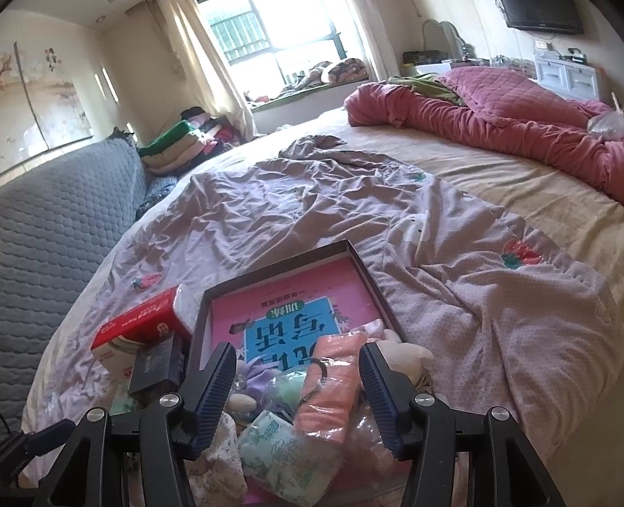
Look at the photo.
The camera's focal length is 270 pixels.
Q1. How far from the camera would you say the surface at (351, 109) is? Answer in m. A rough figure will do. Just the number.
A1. 1.07

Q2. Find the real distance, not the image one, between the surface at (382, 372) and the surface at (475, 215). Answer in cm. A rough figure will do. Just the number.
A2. 35

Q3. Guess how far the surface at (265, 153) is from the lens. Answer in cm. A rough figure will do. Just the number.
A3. 120

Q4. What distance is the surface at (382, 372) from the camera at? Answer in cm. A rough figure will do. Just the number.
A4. 9

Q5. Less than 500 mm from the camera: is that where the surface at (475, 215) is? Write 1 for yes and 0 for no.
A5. 1

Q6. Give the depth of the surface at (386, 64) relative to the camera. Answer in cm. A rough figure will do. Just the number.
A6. 238

